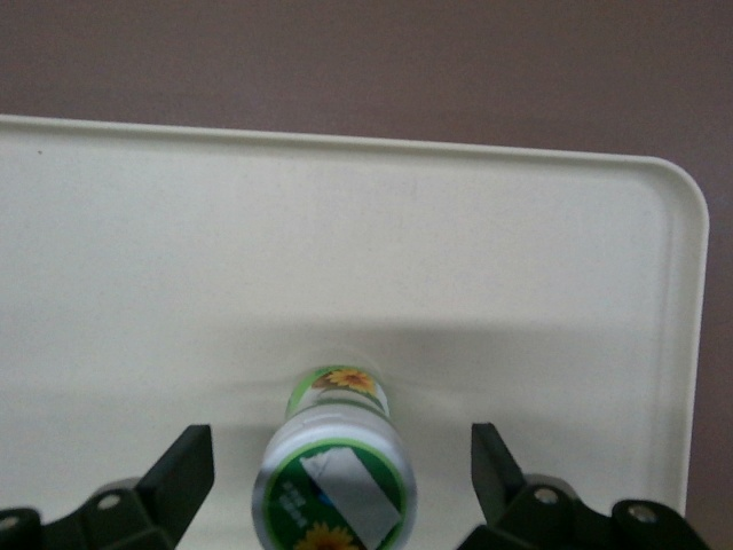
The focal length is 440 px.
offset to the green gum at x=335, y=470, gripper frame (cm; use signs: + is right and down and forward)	[-0.2, +0.7, -1.6]
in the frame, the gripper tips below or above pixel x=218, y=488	above
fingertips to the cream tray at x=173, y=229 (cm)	13.1
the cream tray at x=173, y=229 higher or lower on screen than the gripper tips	higher
